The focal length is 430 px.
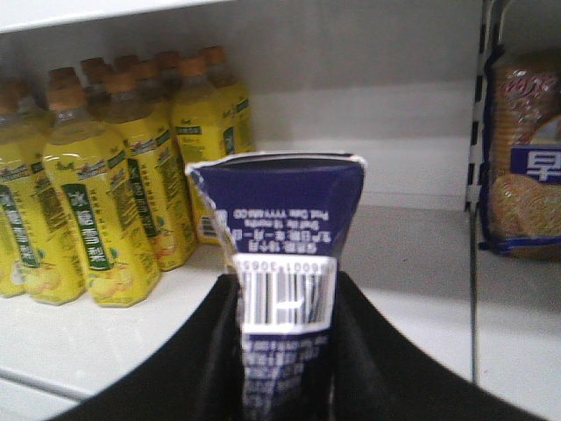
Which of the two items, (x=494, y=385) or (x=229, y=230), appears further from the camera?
(x=494, y=385)

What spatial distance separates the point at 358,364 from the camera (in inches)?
3.19

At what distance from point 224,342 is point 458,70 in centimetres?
45.1

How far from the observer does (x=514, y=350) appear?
1.071 ft

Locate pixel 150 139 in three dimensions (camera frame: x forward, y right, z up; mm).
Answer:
(430, -128, 58)

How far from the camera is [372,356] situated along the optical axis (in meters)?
0.078

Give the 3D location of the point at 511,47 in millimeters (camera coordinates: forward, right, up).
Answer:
(409, 217, 141)

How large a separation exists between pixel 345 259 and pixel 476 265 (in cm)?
12.8

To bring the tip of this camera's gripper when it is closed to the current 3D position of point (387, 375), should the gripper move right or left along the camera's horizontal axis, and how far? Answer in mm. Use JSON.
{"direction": "right", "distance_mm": 17}

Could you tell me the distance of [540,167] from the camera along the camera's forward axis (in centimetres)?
38.7

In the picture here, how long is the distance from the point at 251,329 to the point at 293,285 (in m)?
0.013

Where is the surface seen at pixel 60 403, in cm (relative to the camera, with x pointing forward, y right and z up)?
(35.2, -17.7, -16.6)

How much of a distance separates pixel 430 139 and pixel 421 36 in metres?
0.114

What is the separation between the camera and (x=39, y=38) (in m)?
0.631

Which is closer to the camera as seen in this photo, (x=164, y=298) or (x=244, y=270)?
(x=244, y=270)

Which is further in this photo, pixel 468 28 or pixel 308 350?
pixel 468 28

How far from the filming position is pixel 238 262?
0.091 metres

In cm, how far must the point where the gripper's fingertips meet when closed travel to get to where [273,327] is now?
3.0

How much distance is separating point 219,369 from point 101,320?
1.304ft

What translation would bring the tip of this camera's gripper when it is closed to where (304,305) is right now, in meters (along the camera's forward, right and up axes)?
(-0.028, 0.005, 0.007)

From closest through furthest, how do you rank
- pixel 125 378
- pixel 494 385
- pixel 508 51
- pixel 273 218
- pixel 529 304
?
pixel 125 378 → pixel 273 218 → pixel 494 385 → pixel 529 304 → pixel 508 51

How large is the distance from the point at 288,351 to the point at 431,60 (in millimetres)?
440

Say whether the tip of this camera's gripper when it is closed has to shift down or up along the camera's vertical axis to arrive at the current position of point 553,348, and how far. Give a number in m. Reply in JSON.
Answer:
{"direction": "down", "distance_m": 0.082}

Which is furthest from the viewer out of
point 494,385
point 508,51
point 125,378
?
point 508,51

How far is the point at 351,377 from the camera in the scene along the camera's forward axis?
85 mm

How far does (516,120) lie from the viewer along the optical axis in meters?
0.391

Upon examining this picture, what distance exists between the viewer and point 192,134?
0.464 m
